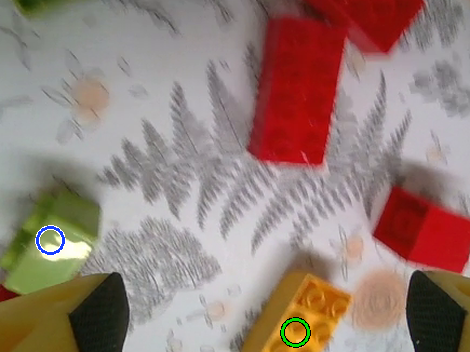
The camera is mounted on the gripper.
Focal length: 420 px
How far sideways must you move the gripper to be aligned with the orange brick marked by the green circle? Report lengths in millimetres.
right: 16
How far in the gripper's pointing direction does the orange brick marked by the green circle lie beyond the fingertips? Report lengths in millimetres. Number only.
72
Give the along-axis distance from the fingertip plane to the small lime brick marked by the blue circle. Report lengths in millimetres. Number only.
49
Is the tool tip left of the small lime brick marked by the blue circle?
no
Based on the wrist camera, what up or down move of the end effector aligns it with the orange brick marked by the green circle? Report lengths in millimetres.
down: 102
